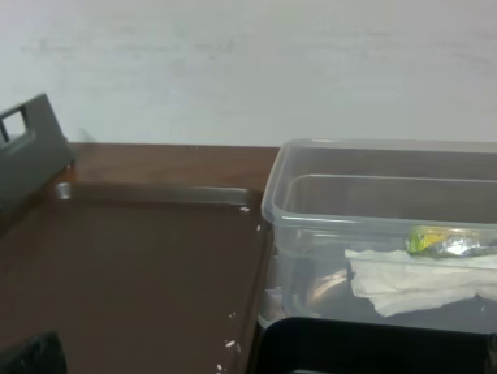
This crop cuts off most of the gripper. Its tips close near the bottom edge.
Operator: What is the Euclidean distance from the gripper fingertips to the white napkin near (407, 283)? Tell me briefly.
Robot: Close to 10.0 inches.
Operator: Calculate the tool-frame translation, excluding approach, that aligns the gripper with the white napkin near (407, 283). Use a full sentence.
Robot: The gripper should go 4.2 inches to the right and 4.4 inches down.
